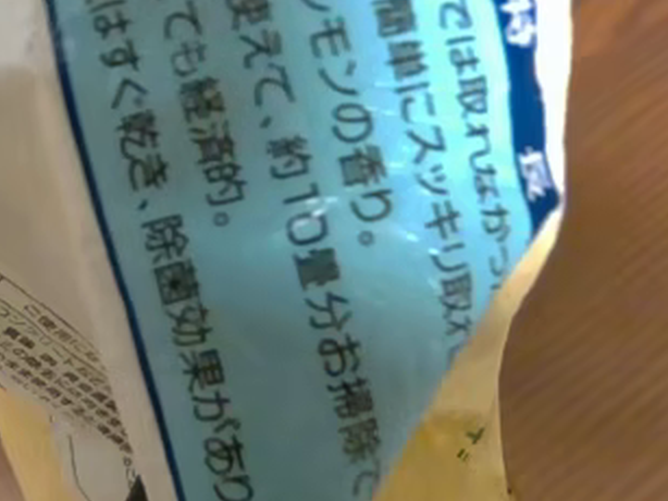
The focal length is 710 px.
Depth estimate for the surface at (571, 330), please. Answer in inches. Tell me briefly.
Answer: Relative to the camera, the surface at (571, 330) sits at a depth of 10.4 in.
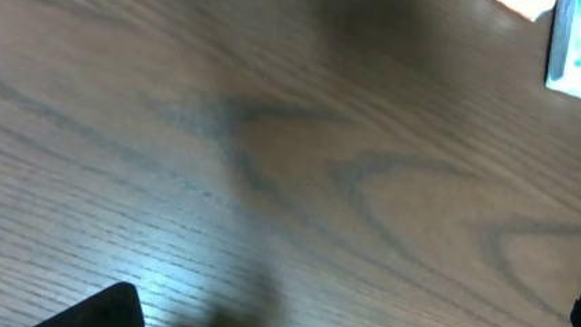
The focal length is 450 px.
Depth estimate for the surface at (290, 148), please. Answer in inches. Tell me briefly.
Answer: Relative to the camera, the surface at (290, 148) sits at a depth of 11.0 in.
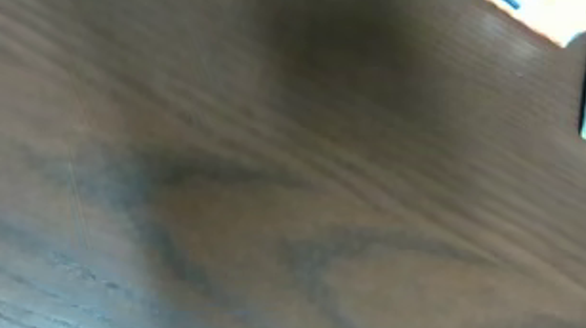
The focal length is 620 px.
Depth estimate for the surface at (147, 149), please. Answer in inches. Tell me briefly.
Answer: Relative to the camera, the surface at (147, 149) sits at a depth of 10.8 in.
